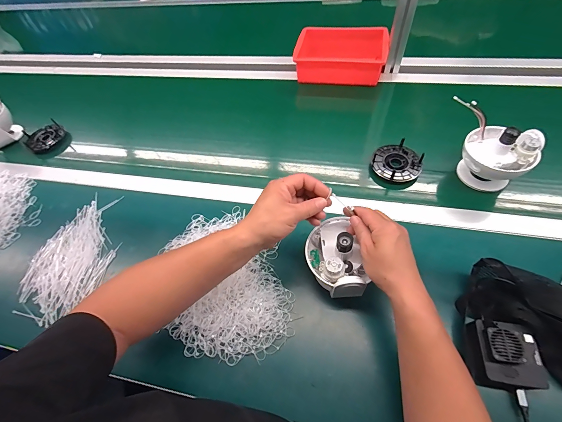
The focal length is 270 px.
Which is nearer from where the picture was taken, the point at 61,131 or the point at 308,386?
the point at 308,386

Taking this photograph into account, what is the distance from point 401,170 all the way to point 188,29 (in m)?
1.465

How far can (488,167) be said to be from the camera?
48.9 cm

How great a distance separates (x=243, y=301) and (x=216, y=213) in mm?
197

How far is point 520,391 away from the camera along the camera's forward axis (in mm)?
360

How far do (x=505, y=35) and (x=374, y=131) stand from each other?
0.845 meters

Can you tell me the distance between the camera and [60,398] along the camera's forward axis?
0.244m

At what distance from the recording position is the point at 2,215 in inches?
24.36

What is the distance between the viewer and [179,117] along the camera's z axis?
1025mm

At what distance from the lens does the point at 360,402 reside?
38.7 cm

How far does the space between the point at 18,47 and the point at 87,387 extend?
76.77 inches

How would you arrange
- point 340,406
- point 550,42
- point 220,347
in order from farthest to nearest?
point 550,42
point 220,347
point 340,406

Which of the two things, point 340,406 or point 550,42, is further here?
point 550,42

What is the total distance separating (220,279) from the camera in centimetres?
39.0

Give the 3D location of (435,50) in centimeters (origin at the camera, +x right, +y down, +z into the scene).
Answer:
(65.4, -68.0, 116.5)

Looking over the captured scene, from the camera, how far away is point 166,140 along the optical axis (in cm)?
105.0

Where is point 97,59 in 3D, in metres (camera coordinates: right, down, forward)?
(-0.666, -0.550, 0.995)

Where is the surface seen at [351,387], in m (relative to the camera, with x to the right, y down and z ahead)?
(0.102, 0.255, 0.397)

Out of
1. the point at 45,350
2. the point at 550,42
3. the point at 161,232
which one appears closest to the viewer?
the point at 45,350

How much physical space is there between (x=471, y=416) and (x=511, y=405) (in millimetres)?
163

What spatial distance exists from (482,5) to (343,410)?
1.571 meters

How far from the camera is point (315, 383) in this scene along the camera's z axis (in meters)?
0.402
